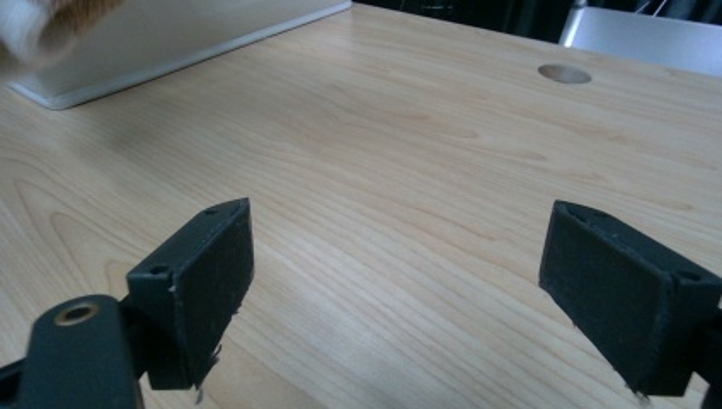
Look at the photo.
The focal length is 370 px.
Say which is nearer to the lens: the long white bin at 160,38 or the point at 414,130.
Answer: the point at 414,130
From the camera, how far is the point at 671,145? (Unit: millimetres)
Answer: 268 mm
camera to the point at 584,384 distance pls
(Unit: millimetres)
Answer: 140 mm
So how far away from us is the point at 639,132 in this picture? (Unit: millimetres)
Answer: 283 mm
i need the depth for the point at 247,80
(Unit: millimetres)
Answer: 340 mm
Relative to the camera, is the point at 225,155 nearer than the point at 171,321?
Answer: no
